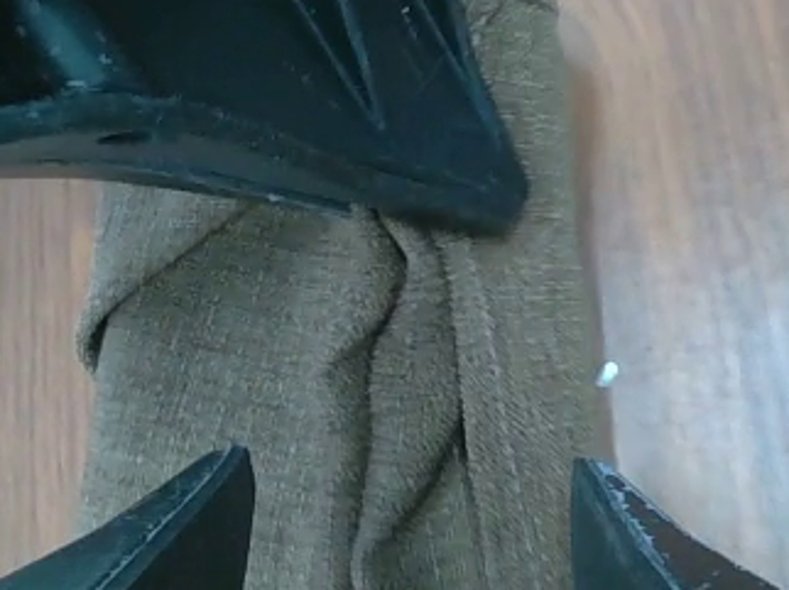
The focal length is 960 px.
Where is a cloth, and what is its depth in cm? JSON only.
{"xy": [400, 370], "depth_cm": 19.1}
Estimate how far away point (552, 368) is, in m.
0.188
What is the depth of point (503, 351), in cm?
18.6
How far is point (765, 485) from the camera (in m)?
0.182
